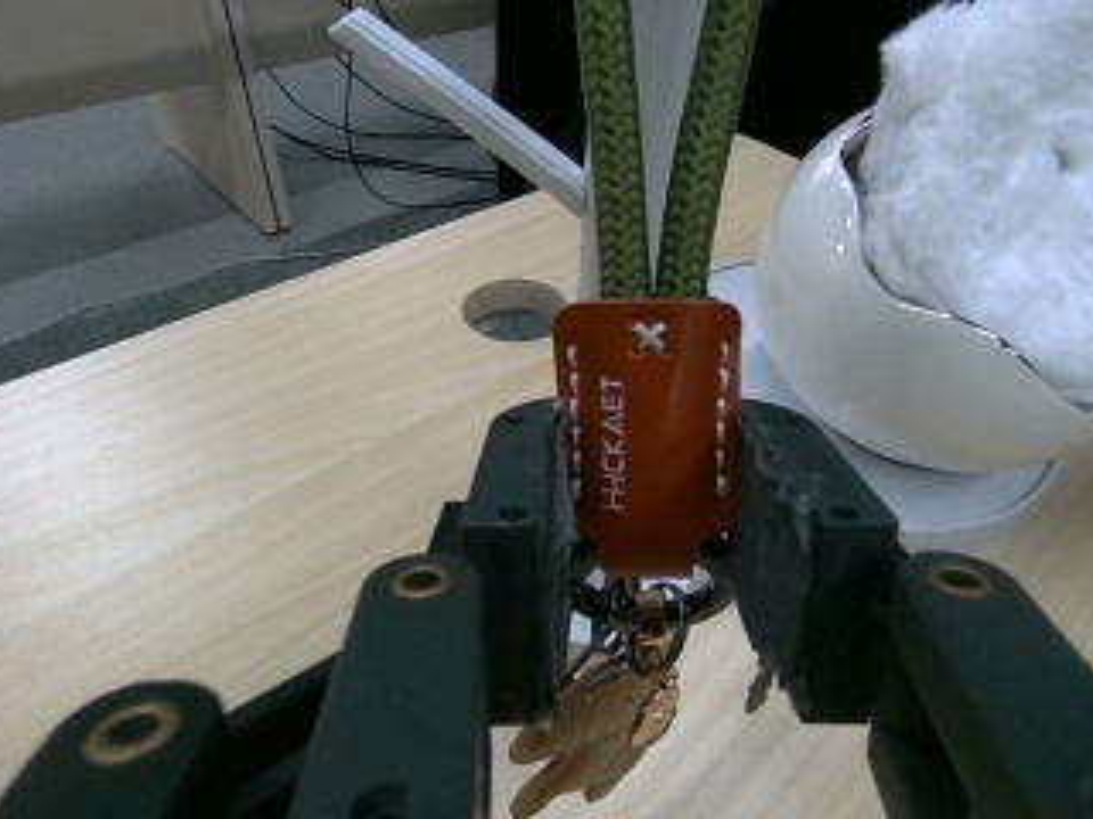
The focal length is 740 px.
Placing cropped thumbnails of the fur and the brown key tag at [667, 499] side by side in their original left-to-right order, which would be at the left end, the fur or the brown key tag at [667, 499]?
the brown key tag
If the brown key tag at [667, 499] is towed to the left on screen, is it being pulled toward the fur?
no
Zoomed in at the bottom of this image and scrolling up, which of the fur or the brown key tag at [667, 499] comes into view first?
the brown key tag
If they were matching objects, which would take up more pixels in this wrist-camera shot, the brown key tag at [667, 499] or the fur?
the brown key tag
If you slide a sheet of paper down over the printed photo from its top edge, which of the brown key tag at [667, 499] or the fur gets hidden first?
the fur
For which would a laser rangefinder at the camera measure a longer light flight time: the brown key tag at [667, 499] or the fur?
the fur
